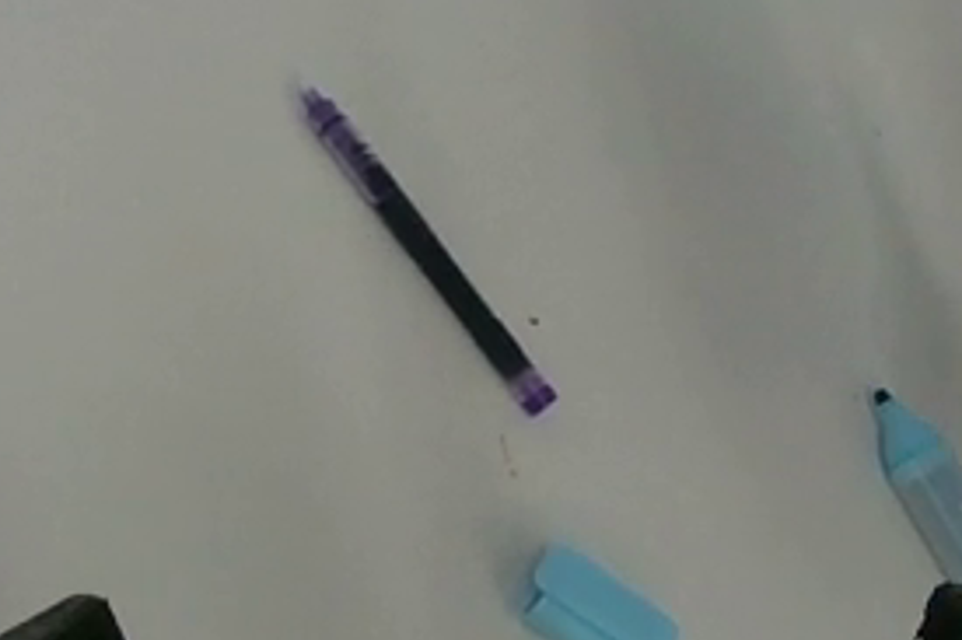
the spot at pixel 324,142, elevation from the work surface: 0.0 cm
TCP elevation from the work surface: 19.2 cm
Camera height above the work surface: 32.5 cm
